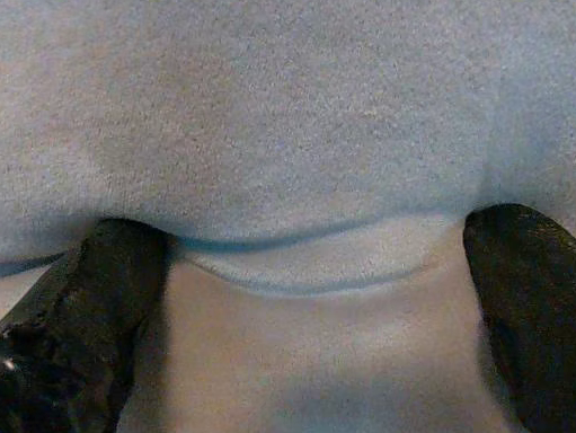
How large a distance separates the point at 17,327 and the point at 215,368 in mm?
39

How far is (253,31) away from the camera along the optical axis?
0.238 ft

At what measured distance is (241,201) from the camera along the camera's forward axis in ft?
0.270

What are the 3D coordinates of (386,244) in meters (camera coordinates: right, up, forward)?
(0.019, -0.005, 0.090)

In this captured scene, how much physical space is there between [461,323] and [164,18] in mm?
79

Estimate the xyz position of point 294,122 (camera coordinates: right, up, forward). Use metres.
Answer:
(0.001, 0.016, 0.076)

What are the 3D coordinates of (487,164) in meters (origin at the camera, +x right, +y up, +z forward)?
(0.037, 0.010, 0.085)

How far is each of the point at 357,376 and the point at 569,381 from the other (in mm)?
35

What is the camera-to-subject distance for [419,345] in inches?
3.52

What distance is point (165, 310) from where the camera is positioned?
0.094 m

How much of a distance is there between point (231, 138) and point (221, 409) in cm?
5.1

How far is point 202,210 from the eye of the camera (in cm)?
8.4

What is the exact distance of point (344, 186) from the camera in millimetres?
82

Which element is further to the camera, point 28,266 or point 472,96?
point 28,266

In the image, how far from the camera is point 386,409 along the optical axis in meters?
0.088

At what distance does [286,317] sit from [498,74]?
5.9 centimetres

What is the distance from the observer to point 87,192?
0.082 metres

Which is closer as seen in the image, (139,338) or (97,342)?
(97,342)

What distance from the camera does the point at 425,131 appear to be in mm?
78
